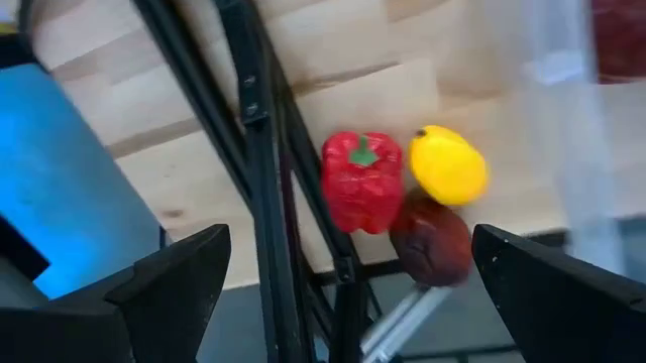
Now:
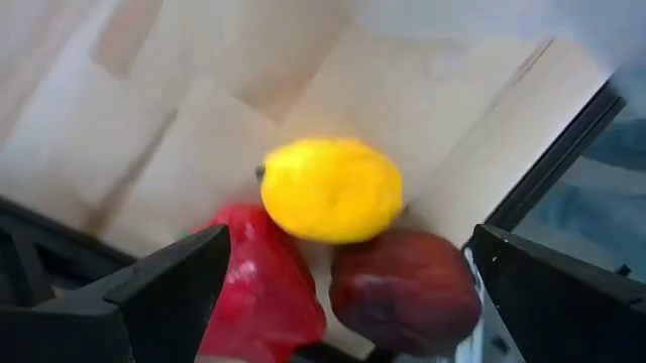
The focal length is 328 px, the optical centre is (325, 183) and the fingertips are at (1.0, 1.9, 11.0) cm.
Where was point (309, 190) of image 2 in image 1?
[447, 163]
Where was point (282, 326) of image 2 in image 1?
[376, 217]
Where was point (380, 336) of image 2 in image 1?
[407, 255]
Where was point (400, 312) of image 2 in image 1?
[430, 251]
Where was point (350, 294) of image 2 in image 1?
[412, 225]
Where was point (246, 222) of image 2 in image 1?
[396, 153]
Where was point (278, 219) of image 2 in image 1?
[414, 164]
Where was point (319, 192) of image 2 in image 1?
[450, 167]
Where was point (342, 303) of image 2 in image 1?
[404, 226]
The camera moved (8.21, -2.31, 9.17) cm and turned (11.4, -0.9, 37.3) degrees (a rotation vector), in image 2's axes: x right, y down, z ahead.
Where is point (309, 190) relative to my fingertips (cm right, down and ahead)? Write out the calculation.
Match in image 1: (447, 163)
Lens distortion: small
With the camera's turn undone = (447, 163) rotated by (-11.4, 0.9, -37.3) degrees = (434, 153)
Disparity in x = 434 - 309 = 125 px
Pixels from centre = 434 - 325 = 109 px
Depth = (focal length * move right - pixels from centre * move ahead) / disparity = (328 * 8.21 - 109 * 9.17) / 125 = (2692.88 - 999.53) / 125 = 1693.35 / 125 = 13.5 cm
Right of the camera = (x - centre x) * depth / focal length = (309 - 325) * 13.5 / 328 = -0.7 cm
Down from the camera = (y - centre y) * depth / focal length = (190 - 183) * 13.5 / 328 = 0.3 cm
From the fingertips = (right, down, depth) - fingertips = (-0.7, 0.3, 13.5) - (1.0, 1.9, 11.0) = (-1.7, -1.6, 2.5) cm
Would the fingertips close on that exact spot? no
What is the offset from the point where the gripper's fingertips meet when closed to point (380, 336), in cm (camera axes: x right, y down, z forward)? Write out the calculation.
Match in image 1: (407, 255)
Lens distortion: small
With the camera's turn undone = (407, 255) rotated by (-11.4, 0.9, -37.3) degrees = (466, 252)
Disparity in x = 466 - 380 = 86 px
Pixels from centre = 466 - 325 = 141 px
Depth = (focal length * move right - pixels from centre * move ahead) / disparity = (328 * 8.21 - 141 * 9.17) / 86 = (2692.88 - 1292.97) / 86 = 1399.91 / 86 = 16.3 cm
Right of the camera = (x - centre x) * depth / focal length = (380 - 325) * 16.3 / 328 = 2.7 cm
Down from the camera = (y - centre y) * depth / focal length = (336 - 183) * 16.3 / 328 = 7.6 cm
From the fingertips = (right, down, depth) - fingertips = (2.7, 7.6, 16.3) - (1.0, 1.9, 11.0) = (1.7, 5.7, 5.3) cm
Would the fingertips close on that exact spot? no
